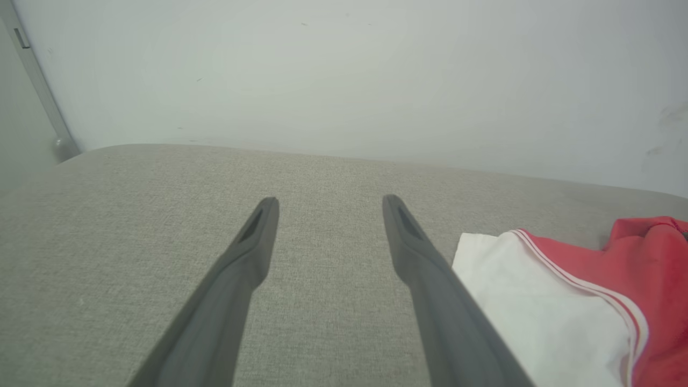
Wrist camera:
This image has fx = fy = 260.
In terms of distance from the camera, does the surface at 130,266 exceed the surface at 539,174?
A) No
B) Yes
Answer:
A) No
Tell me how far into the scene the pale wall @ 344,70 sits, measured from the camera.
A) 10.4 centimetres
B) 17.7 centimetres
C) 30.1 centimetres
D) 51.3 centimetres
Answer:
D) 51.3 centimetres
how far is it the pale wall @ 344,70 to the surface at 292,112
A) 13.8 centimetres
B) 20.6 centimetres
Answer:
A) 13.8 centimetres
please estimate depth for the surface at 318,77
A) 32.0 centimetres
B) 52.0 centimetres
Answer:
B) 52.0 centimetres
Let me check the distance from the surface at 318,77 to the surface at 306,246.
A) 69.2 centimetres
B) 39.3 centimetres
C) 121.6 centimetres
D) 22.4 centimetres
Answer:
B) 39.3 centimetres
Of the two, the surface at 292,112 and the surface at 306,246, which one is farther back?
A) the surface at 292,112
B) the surface at 306,246
Answer:
A) the surface at 292,112
Determine whether the surface at 477,112 is positioned farther from the camera than the surface at 142,214.
A) No
B) Yes
Answer:
B) Yes
Judging from the image, how far is the surface at 539,174 from the surface at 477,112?
A) 36.4 centimetres
B) 76.0 centimetres
C) 25.2 centimetres
D) 52.6 centimetres
Answer:
C) 25.2 centimetres
